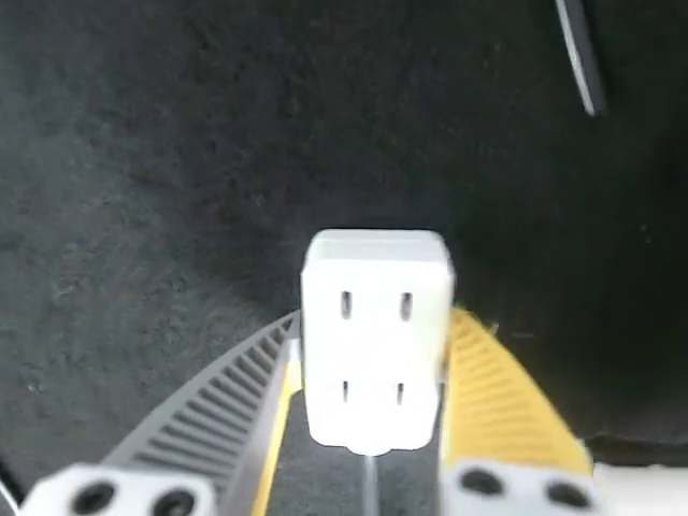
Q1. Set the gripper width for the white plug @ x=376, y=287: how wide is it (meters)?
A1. 0.030 m

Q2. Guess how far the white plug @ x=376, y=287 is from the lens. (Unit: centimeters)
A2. 10.0 cm

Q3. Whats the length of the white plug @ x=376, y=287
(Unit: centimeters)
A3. 5.5 cm

